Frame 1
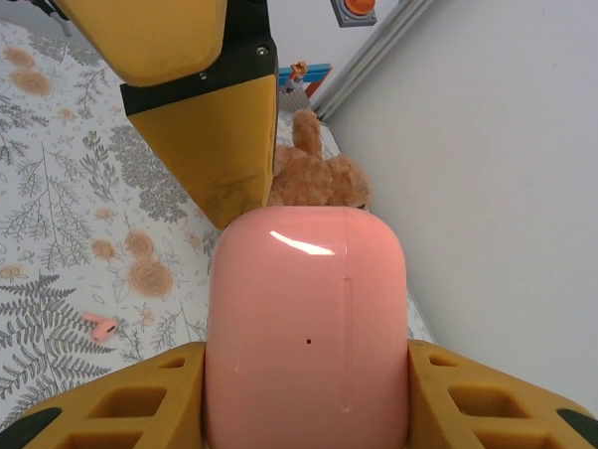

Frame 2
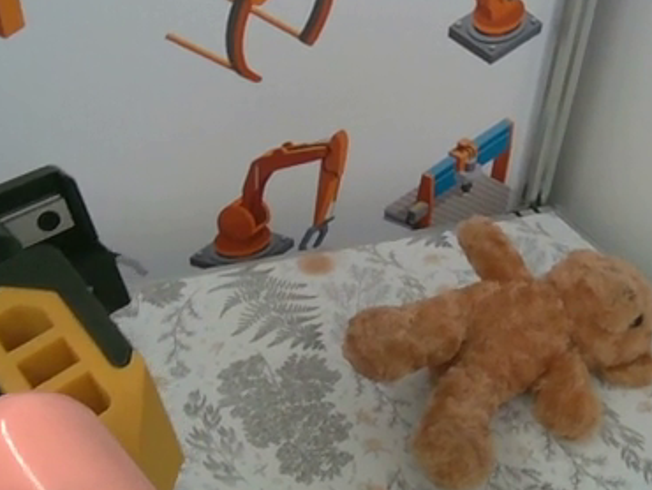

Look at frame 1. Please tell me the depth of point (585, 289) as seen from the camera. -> 54.4 cm
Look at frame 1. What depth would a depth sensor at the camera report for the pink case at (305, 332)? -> 8.0 cm
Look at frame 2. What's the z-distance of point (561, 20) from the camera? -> 81.8 cm
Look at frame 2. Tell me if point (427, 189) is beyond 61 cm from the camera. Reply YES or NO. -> YES
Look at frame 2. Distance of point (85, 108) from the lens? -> 69.7 cm
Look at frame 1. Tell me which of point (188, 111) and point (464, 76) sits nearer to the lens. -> point (188, 111)
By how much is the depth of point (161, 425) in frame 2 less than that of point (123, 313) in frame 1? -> 22.5 cm
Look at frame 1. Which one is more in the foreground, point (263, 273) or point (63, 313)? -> point (263, 273)
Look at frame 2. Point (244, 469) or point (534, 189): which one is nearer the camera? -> point (244, 469)
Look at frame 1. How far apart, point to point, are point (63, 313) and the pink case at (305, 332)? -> 34.6 cm
